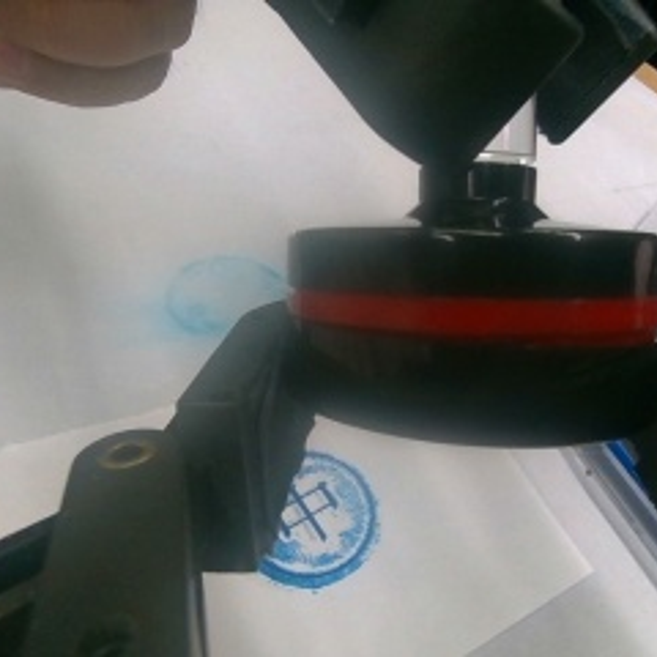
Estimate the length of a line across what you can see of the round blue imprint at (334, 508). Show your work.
Real size ≈ 3.9 cm
Edges: (305, 587), (351, 466)
Size in pixels = √((351 - 305)² + (587 - 466)²) = 129 px
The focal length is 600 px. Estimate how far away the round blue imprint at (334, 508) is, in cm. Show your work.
Depth = focal length × real size / size in pixels = 600 × 3.9 / 129 = 18.1 cm
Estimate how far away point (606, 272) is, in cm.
7.1
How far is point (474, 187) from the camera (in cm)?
7.7
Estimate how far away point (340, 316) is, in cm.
7.7
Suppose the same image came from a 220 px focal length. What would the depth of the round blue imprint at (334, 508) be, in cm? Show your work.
Depth = focal length × real size / size in pixels = 220 × 3.9 / 129 = 6.7 cm
